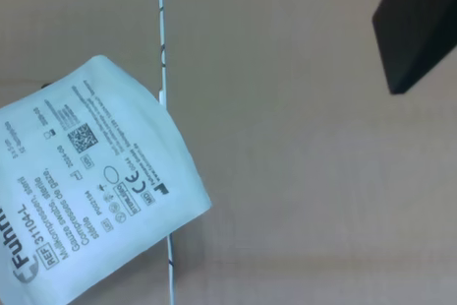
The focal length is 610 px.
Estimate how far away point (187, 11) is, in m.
0.28
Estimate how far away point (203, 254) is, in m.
0.23
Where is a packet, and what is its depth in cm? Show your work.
Pixel: (75, 193)
Edge pixels: (29, 95), (116, 269)
Span in pixels = √((116 − 29)² + (269 − 95)²) = 195 px
Physical span ≈ 6.9 cm
Depth = focal length × physical span ÷ span in pixels = 610 × 6.9 ÷ 195 = 21.6 cm
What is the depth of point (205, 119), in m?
0.26
